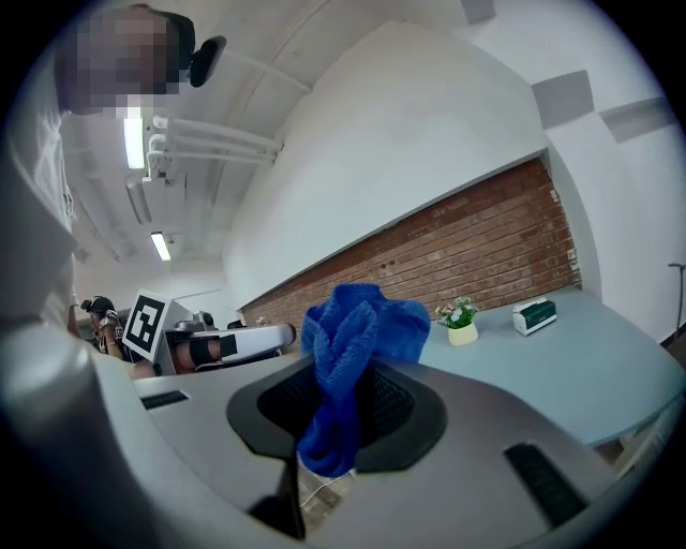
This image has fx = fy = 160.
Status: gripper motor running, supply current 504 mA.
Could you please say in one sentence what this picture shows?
A gripper holds a crumpled blue cloth in a white room, near a pale table with a small potted plant and a green and white box on it.
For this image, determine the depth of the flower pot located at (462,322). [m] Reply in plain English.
Roughly 0.56 meters.
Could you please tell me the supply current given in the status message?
The supply current is 504 mA.
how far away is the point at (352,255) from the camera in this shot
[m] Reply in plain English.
Its depth is about 1.28 meters.
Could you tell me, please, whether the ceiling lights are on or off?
They are on.
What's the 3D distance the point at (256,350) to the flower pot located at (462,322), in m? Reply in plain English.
Estimated: 0.72 meters.
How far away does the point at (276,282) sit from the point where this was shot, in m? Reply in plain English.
The depth is 1.94 meters.
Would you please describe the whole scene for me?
This is a wide-angle view of an indoor room with white walls, a strip of red brick and pipes along the ceiling. In the foreground a gripper holds a blue cloth, with a pale table to the right carrying a potted plant and a green and white box. On the left are a person with a blurred face, a black and white square marker and, further back, someone else wearing dark headgear.
